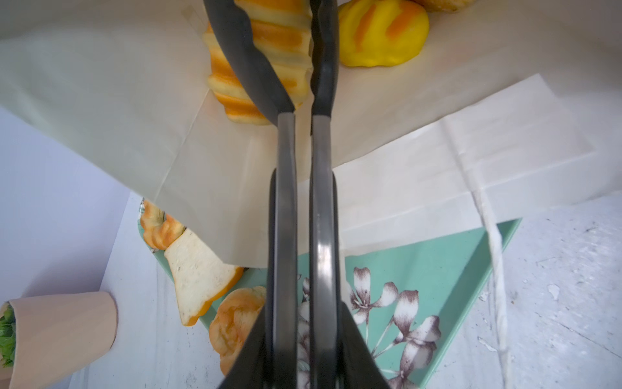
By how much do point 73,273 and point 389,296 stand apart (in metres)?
0.596

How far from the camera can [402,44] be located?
165 mm

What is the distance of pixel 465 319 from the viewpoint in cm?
17.5

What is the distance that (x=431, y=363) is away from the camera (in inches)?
6.62

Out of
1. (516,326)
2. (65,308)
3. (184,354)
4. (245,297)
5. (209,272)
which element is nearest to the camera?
(516,326)

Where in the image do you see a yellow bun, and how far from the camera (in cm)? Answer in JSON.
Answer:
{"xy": [384, 30], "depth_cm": 16.4}

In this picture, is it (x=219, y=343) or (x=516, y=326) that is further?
(x=219, y=343)

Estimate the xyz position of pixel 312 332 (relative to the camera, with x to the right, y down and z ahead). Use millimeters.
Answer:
(2, 38, 63)

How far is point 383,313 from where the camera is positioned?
199mm

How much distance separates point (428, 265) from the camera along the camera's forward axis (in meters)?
0.188

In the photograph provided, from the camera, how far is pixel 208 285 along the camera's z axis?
27.3cm

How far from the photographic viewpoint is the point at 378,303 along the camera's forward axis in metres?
0.202

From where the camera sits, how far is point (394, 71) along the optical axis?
177mm

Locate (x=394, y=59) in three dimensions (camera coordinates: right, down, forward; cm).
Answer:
(7.0, -9.7, 17.3)

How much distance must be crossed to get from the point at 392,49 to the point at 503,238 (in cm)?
15.4

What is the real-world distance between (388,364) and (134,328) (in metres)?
0.425

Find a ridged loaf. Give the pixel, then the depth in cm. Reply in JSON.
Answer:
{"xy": [285, 41], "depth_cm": 11.1}

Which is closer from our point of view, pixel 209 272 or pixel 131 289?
pixel 209 272

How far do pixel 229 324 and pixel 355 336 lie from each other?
0.211 metres
